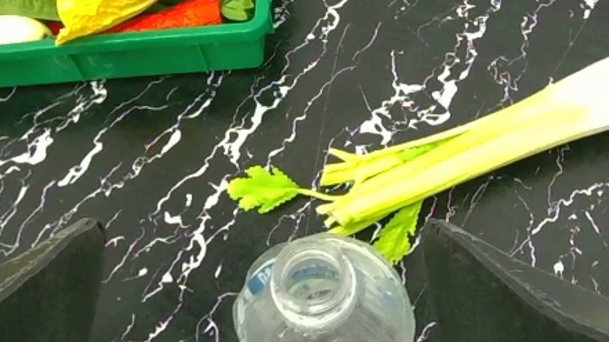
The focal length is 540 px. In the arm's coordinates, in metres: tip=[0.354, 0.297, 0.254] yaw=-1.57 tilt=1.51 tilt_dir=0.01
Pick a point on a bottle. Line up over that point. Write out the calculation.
Bottle: pixel (323, 316)
Spot straight below the gripper: (292, 309)
Error right in the picture ≈ 0.011 m
Error up in the picture ≈ -0.003 m
Picture right, in the arm's axes = (cos(yaw), sin(yaw)) = (cos(-1.57), sin(-1.57)) = (0.001, -1.000)
Picture up, in the arm's axes = (-sin(yaw), cos(yaw)) = (1.000, 0.001)
Move = error right × picture right + error up × picture up = 0.011 × (0.001, -1.000) + (-0.003) × (1.000, 0.001) = (-0.003, -0.011) m
Goal = tip + move = (0.354, 0.297) + (-0.003, -0.011) = (0.351, 0.286) m
Distance to move = √((-0.003)² + (-0.011)²) = 0.011 m
Lined up already (within 0.02 m)? 0.011 < 0.02, so yes
